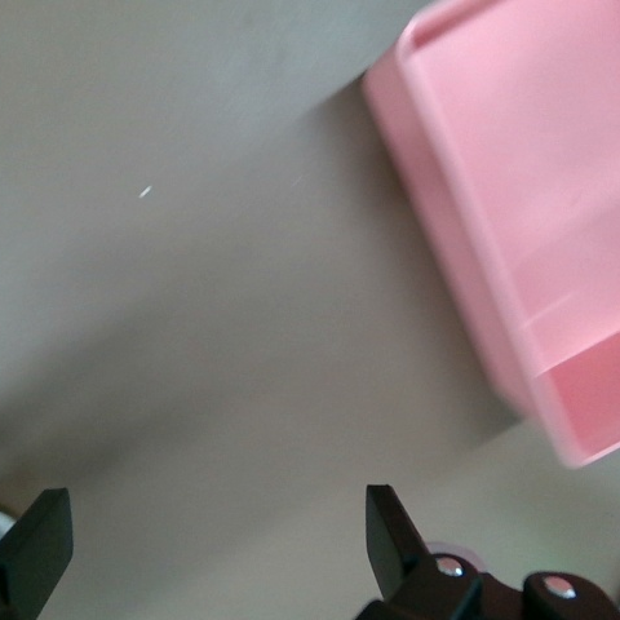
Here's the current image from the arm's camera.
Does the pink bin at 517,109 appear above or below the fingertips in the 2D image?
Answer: above
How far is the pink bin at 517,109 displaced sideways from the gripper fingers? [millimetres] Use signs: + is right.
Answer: +215
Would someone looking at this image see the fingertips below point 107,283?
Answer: yes
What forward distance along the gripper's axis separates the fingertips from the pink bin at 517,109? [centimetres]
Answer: 23.5
